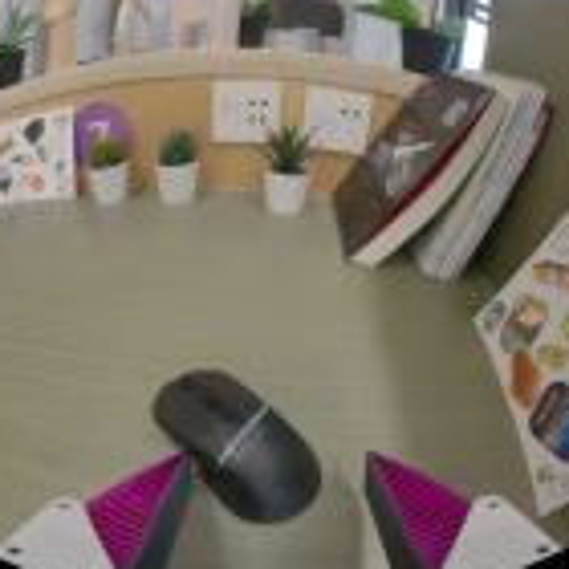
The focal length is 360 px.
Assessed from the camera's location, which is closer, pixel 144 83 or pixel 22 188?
pixel 144 83

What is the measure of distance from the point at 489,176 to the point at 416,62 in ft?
0.776

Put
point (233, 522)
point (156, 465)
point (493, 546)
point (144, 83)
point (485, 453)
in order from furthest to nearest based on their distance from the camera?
point (144, 83)
point (485, 453)
point (233, 522)
point (156, 465)
point (493, 546)

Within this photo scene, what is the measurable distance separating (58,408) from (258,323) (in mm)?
170

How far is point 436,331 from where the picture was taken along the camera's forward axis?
301mm

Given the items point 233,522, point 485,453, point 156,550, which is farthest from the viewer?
point 485,453

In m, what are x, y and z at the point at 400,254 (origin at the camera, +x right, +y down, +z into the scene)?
(0.136, -0.038, 0.402)

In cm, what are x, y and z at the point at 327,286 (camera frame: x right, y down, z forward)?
(4.1, 0.1, 33.7)

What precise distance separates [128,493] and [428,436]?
195 millimetres

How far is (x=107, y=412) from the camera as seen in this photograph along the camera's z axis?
0.676 ft

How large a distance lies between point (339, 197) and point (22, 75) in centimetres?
63.9

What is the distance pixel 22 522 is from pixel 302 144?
460 mm

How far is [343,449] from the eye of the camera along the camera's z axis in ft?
0.673

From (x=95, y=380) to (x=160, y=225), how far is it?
0.748ft

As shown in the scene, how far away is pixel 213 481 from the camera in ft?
0.544

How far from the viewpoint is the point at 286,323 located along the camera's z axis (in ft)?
0.955

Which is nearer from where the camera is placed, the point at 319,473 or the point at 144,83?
the point at 319,473

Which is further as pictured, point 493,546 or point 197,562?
point 197,562

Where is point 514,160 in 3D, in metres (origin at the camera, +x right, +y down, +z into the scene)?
(0.225, -0.128, 0.279)

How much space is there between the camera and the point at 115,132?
0.436 m

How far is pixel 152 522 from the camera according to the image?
0.088 meters

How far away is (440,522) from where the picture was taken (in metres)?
0.084

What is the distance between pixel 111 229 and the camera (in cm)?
39.2
